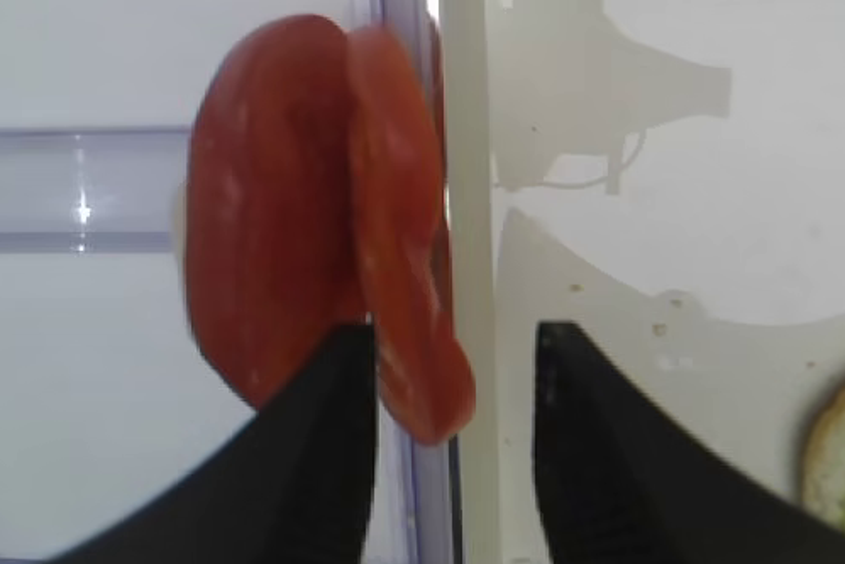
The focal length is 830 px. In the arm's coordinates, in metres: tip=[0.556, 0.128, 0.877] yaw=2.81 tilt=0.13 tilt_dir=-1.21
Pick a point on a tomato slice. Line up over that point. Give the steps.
Tomato slice: at (398, 178)
Where the gripper would land: (482, 199)
Error right in the image ≈ -0.014 m
Error up in the image ≈ 0.022 m
Image right, in the arm's axes = (cos(yaw), sin(yaw)) = (cos(2.81), sin(2.81)) = (-0.946, 0.326)
Image up, in the arm's axes = (-sin(yaw), cos(yaw)) = (-0.326, -0.946)
Move = error right · image right + error up · image up = -0.014 · (-0.946, 0.326) + 0.022 · (-0.326, -0.946) = (0.006, -0.025) m
Target = tip + move = (0.556, 0.128) + (0.006, -0.025) = (0.562, 0.103) m
Distance to move = √(0.006² + (-0.025)²) = 0.026 m
Lined up before the move (within 0.02 m)? 0.026 ≥ 0.02, so no
